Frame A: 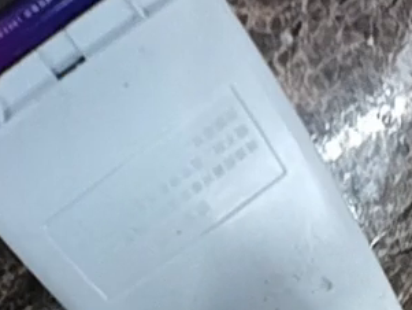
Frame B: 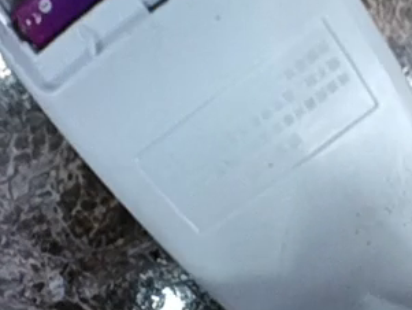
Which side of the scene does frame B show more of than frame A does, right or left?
Left.
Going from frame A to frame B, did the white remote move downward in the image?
No.
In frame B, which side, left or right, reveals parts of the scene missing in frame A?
Left.
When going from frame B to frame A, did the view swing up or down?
Up.
